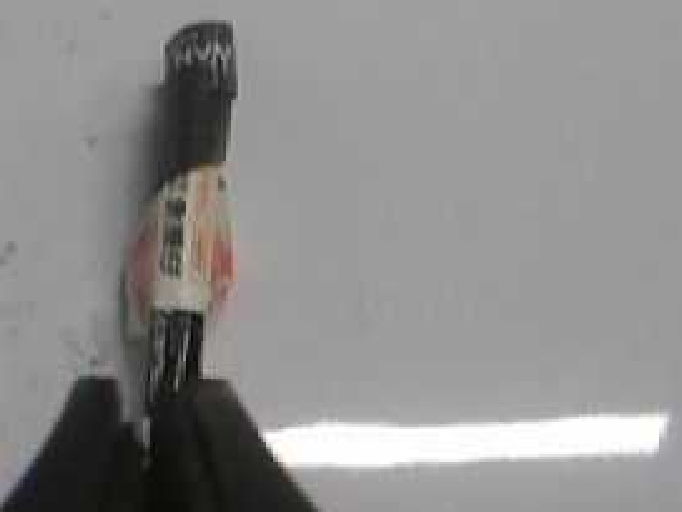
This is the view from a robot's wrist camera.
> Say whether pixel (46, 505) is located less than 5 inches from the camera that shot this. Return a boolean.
True
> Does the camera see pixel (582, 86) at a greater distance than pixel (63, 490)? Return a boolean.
True
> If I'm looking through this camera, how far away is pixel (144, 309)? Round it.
Approximately 13 inches
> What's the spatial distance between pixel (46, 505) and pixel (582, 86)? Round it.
Approximately 12 inches
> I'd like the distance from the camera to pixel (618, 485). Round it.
Approximately 14 inches
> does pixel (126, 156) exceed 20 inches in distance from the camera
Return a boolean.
False
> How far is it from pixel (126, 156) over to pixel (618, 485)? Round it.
Approximately 6 inches
